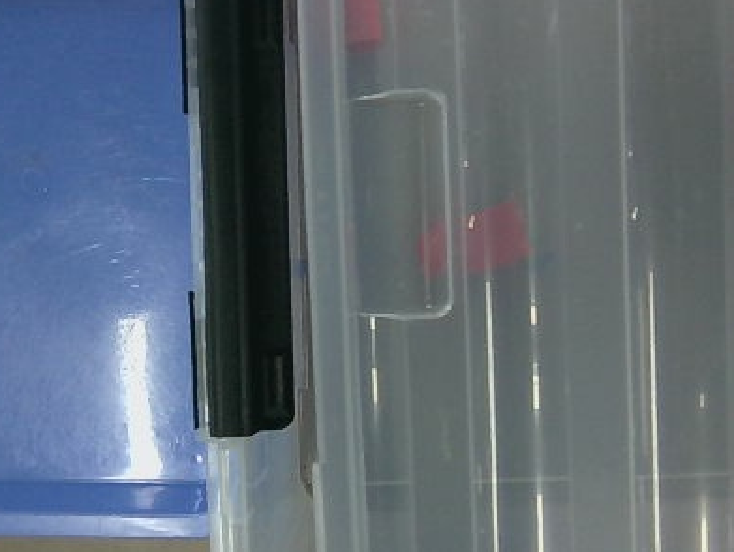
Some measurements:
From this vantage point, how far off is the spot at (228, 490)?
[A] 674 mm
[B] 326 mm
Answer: B
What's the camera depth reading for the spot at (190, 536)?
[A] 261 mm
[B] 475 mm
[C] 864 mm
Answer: B
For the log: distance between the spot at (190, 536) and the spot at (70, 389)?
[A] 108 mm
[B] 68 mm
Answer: A
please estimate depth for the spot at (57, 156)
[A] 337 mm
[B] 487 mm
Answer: B
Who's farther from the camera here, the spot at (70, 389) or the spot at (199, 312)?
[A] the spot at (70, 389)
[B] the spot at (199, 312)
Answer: A
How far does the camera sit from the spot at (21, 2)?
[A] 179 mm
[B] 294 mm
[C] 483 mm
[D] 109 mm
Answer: C
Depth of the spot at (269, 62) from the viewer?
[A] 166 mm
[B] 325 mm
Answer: B
